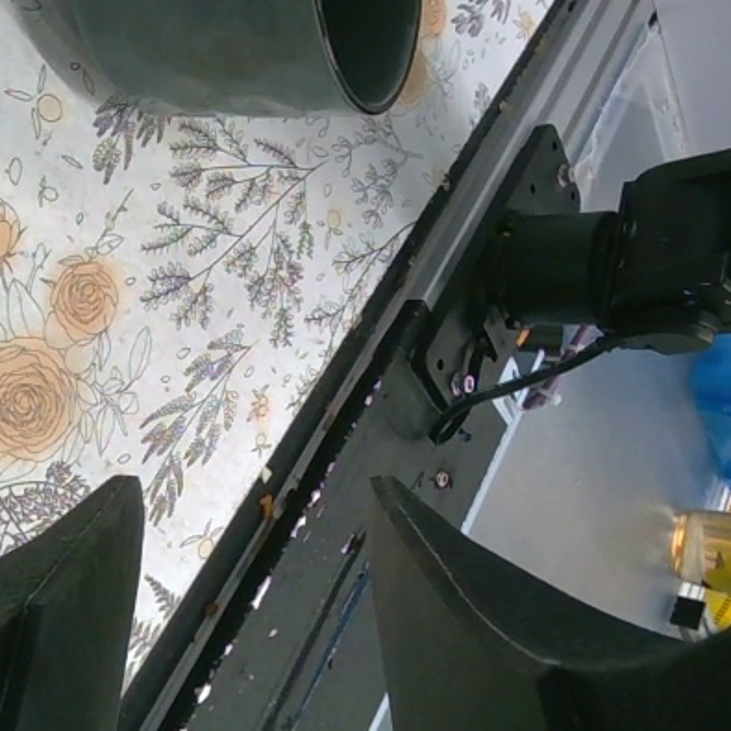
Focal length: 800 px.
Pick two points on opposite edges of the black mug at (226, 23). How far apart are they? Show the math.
True span ≈ 10.8 cm
Endpoints: (78, 23), (417, 23)
Span in pixels = 417 - 78 = 339 px
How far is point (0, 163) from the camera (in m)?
0.254
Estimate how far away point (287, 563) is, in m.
0.362
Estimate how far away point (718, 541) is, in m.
0.723
